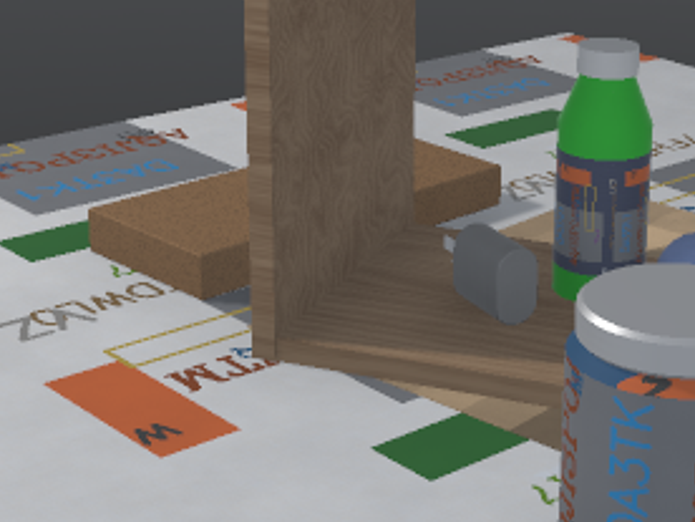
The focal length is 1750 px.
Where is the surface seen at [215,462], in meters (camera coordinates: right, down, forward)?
(-0.053, 0.082, 0.736)

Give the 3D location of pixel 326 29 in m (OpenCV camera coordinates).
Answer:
(-0.010, -0.108, 0.825)

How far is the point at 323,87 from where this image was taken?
832 mm

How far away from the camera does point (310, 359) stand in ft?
2.689

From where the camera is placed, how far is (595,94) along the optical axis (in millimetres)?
826

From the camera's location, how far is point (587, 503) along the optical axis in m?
0.614

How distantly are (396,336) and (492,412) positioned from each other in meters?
0.071

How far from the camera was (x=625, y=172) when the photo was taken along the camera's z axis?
83.2cm

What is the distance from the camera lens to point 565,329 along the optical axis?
828 millimetres

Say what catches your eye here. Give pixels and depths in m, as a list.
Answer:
- jar (671, 437): 0.587 m
- plug (494, 273): 0.820 m
- bottle (600, 167): 0.830 m

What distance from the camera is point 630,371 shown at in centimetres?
59.0

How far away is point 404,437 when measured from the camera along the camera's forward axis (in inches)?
29.67

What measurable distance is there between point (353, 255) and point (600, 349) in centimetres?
31.3
